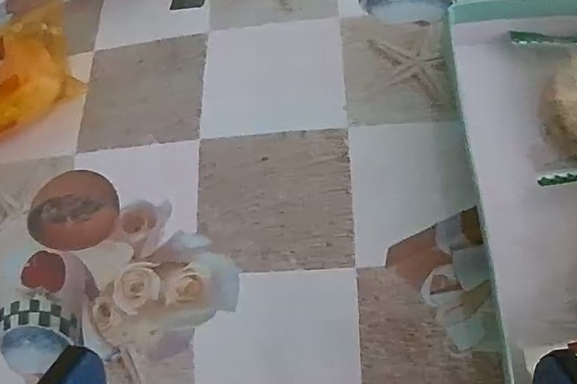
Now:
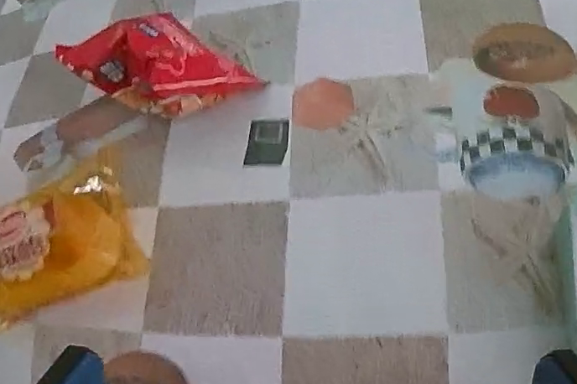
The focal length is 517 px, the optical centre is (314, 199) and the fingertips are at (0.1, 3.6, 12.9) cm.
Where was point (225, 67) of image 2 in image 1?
out of view
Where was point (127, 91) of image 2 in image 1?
out of view
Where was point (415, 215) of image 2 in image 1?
[318, 36]
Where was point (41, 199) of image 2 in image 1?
out of view
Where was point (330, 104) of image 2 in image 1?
out of view
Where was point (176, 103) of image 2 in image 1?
out of view
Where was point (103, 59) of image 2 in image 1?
out of view
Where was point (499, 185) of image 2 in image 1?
[392, 12]
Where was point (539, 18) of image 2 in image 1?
out of view
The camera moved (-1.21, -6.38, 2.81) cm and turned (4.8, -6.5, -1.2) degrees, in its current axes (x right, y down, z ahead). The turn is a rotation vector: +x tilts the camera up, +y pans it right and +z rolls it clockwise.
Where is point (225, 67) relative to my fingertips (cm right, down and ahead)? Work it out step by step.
Match in image 1: out of view, so can't triangulate
Depth by eye ≈ 23.6 cm
Right of the camera ≈ -4.2 cm
Down from the camera ≈ -6.2 cm
From the fingertips = (right, down, depth) − fingertips = (-4.2, -6.2, 23.6) − (0.1, 3.6, 12.9) = (-4.3, -9.8, 10.7) cm
Would closing now pinch that exact spot? no
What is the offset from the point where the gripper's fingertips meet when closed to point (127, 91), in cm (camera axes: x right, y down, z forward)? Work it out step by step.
Match in image 1: out of view, so can't triangulate
Depth by eye ≈ 23.2 cm
Right of the camera ≈ -8.9 cm
Down from the camera ≈ -5.1 cm
From the fingertips = (right, down, depth) − fingertips = (-8.9, -5.1, 23.2) − (0.1, 3.6, 12.9) = (-9.0, -8.7, 10.3) cm
Would closing now pinch that exact spot? no
